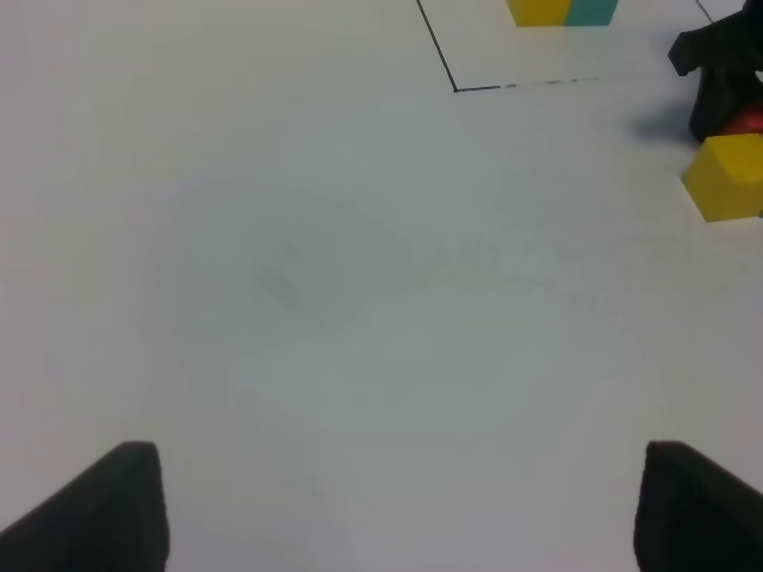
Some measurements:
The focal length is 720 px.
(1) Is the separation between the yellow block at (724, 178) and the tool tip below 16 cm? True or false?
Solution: false
